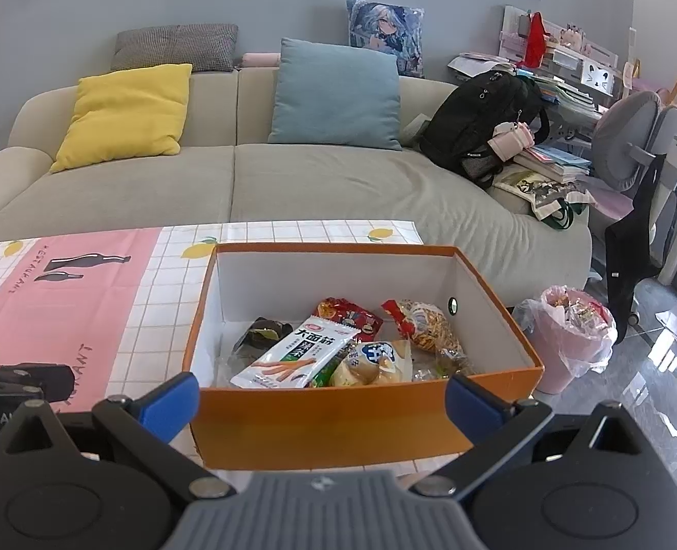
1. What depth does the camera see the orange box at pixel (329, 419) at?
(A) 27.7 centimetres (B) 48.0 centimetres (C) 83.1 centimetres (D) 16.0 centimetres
(A) 27.7 centimetres
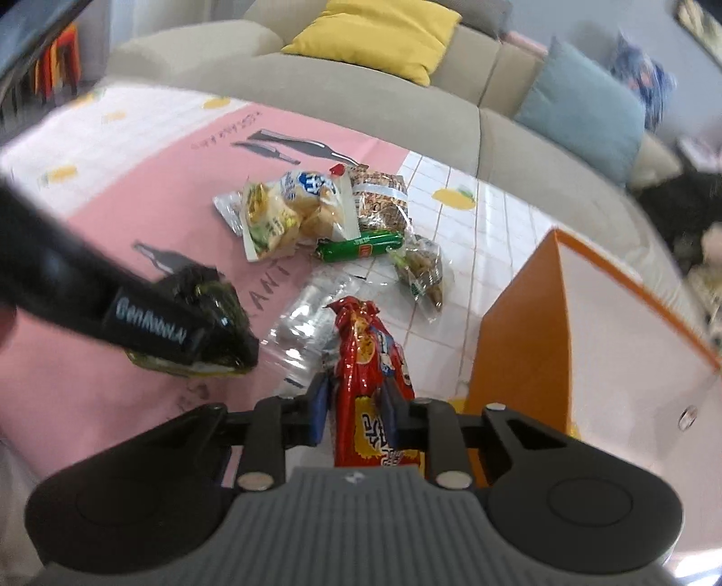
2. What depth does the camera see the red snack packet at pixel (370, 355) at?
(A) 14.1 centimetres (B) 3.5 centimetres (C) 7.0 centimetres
(A) 14.1 centimetres
